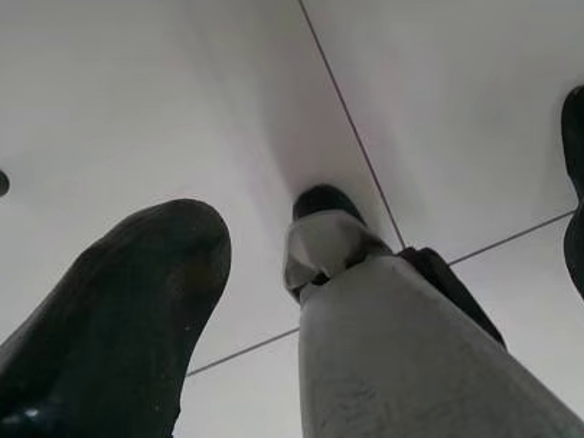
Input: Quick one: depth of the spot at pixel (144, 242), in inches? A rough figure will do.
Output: 3 in
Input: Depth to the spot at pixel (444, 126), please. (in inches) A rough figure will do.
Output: 23 in
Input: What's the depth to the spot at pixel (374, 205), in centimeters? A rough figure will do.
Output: 59 cm
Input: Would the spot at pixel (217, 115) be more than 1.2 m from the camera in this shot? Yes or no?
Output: No
